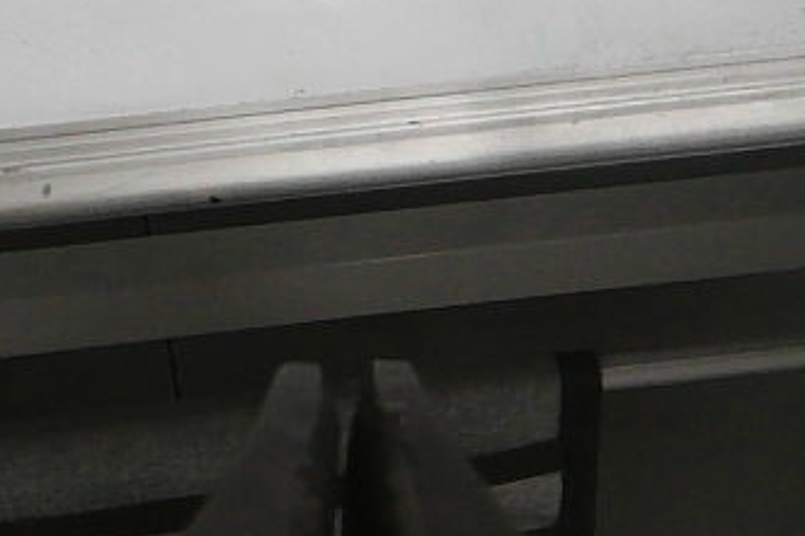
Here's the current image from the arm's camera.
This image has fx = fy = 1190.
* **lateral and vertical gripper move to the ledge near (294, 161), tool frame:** 8 millimeters left, then 26 millimeters down
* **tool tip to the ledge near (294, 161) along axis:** 133 millimeters
